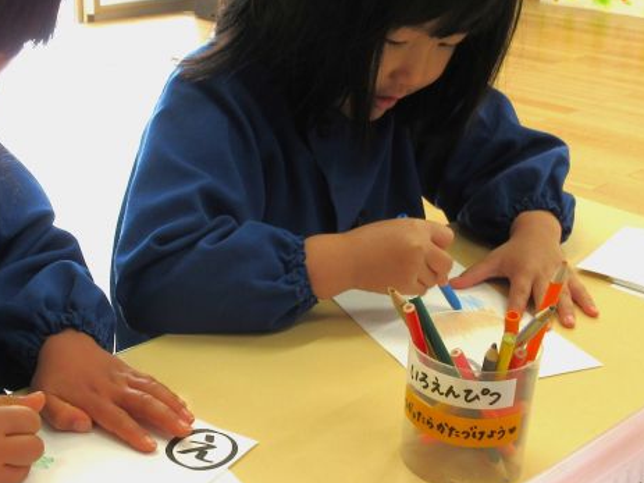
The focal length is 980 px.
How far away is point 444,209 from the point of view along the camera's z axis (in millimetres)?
1204

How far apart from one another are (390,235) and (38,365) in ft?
1.03

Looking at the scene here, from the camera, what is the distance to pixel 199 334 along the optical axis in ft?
2.62

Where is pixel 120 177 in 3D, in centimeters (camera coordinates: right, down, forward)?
(-53, -17, 253)

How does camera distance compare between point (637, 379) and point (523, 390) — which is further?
point (637, 379)

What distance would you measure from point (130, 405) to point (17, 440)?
0.34 feet

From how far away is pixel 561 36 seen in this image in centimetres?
444

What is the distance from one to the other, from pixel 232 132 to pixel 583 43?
3.64 metres

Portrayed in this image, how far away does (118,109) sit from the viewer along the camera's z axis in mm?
3126

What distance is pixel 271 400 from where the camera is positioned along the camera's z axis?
2.30 feet

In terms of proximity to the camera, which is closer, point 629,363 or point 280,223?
point 629,363

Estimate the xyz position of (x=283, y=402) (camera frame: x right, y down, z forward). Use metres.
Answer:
(-0.03, 0.12, 0.70)

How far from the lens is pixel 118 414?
65 cm

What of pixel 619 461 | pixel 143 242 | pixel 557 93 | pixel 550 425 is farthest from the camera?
pixel 557 93

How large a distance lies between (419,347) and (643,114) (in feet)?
9.05

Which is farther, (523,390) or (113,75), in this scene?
(113,75)

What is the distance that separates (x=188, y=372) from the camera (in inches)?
28.9

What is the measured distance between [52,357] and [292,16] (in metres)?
0.39

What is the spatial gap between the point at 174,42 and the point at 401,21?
135 inches

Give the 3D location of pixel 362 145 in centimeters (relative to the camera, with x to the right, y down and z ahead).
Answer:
(4, -10, 105)

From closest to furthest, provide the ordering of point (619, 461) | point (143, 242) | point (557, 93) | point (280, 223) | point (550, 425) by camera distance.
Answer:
point (619, 461) → point (550, 425) → point (143, 242) → point (280, 223) → point (557, 93)

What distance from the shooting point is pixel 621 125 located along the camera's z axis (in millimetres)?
3040

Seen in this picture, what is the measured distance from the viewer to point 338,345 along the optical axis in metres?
0.80
